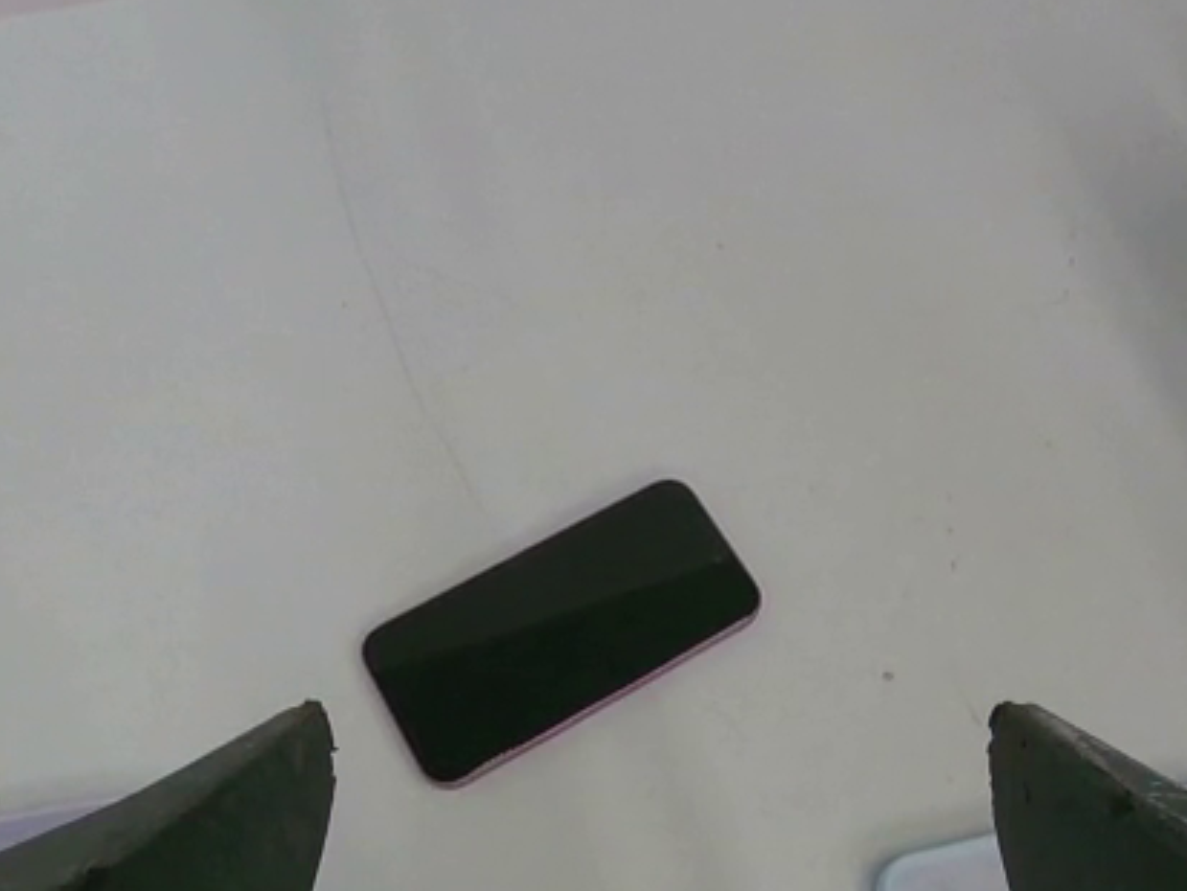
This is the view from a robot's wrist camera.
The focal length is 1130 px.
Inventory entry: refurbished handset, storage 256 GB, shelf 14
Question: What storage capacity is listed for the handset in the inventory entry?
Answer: The listed storage capacity is 256 GB.

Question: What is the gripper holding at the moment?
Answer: Nothing

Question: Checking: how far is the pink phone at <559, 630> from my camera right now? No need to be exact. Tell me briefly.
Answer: The distance from the camera to the pink phone at <559, 630> is 44 cm.

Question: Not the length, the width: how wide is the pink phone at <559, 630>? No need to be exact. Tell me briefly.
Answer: The estimated width of the pink phone at <559, 630> is 7 cm.

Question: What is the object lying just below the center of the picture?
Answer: It is a smartphone with a dark screen and a pink edge.

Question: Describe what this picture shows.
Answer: A phone with a black screen and pink edge lies on a pale, lightly marked surface, with two dark gripper fingers at the bottom corners and parts of other pale objects at the edges.

